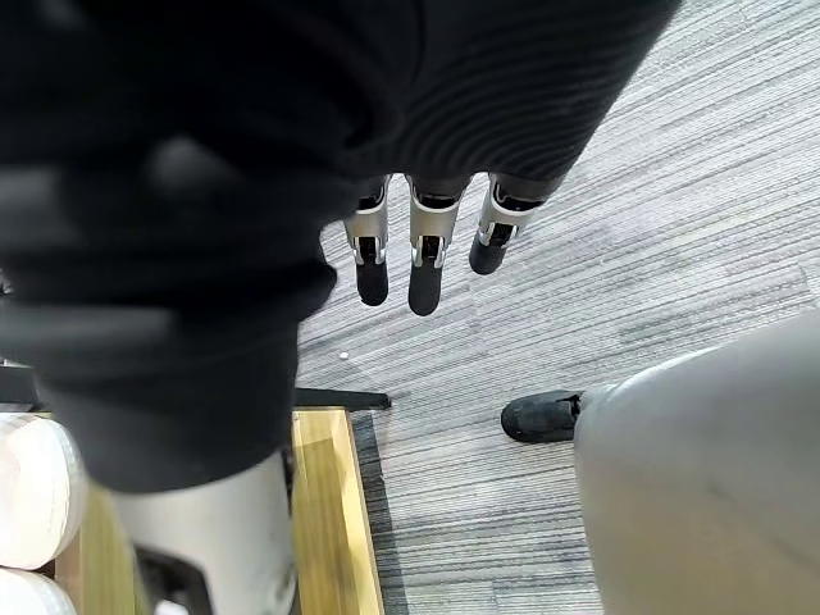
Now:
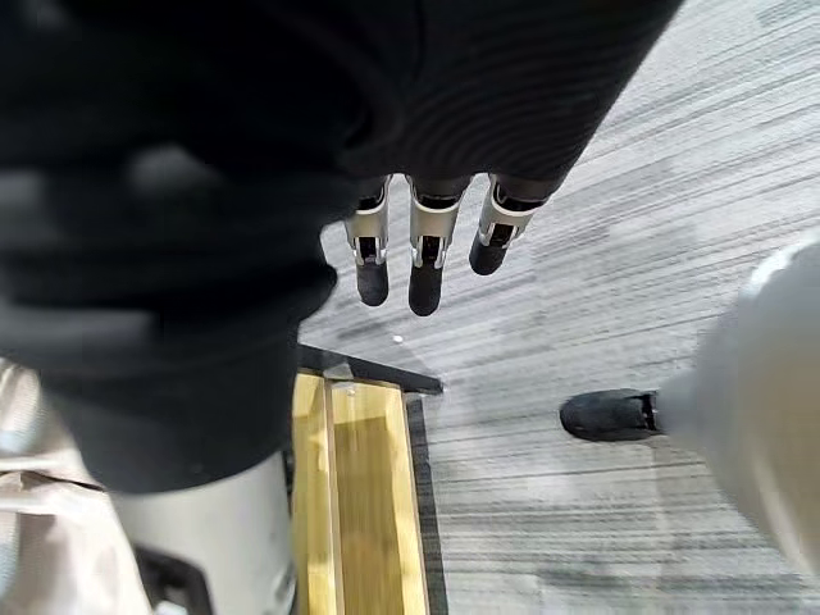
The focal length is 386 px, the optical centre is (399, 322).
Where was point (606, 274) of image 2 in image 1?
[533, 280]
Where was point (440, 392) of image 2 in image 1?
[388, 406]
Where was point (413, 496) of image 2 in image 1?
[363, 515]
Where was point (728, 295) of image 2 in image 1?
[643, 293]
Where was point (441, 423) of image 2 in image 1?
[391, 437]
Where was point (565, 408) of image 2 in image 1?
[504, 412]
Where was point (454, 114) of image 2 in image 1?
on the gripper
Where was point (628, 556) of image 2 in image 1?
[574, 553]
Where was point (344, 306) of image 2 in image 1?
hidden
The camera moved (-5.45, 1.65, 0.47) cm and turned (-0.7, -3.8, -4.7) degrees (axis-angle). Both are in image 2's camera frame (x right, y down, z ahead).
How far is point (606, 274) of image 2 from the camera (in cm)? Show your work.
Match in image 1: (533, 280)
Lens distortion: small
Without the rotation = (533, 280) rotated by (0.7, 3.8, 4.7) degrees = (566, 287)
Shift in x = 566 - 606 = -40 px
Pixels from centre = 566 - 399 = 167 px
Depth = (focal length * move right - pixels from centre * move ahead) / shift = (386 * (-5.45) - 167 * 0.47) / (-40) = (-2103.7 - 78.49) / (-40) = -2182.19 / (-40) = 54.6 cm
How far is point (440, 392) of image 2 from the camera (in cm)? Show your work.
Match in image 1: (388, 406)
Lens distortion: small
Without the rotation = (388, 406) rotated by (0.7, 3.8, 4.7) degrees = (407, 401)
Shift in x = 407 - 440 = -33 px
Pixels from centre = 407 - 399 = 8 px
Depth = (focal length * move right - pixels from centre * move ahead) / shift = (386 * (-5.45) - 8 * 0.47) / (-33) = (-2103.7 - 3.76) / (-33) = -2107.46 / (-33) = 63.9 cm
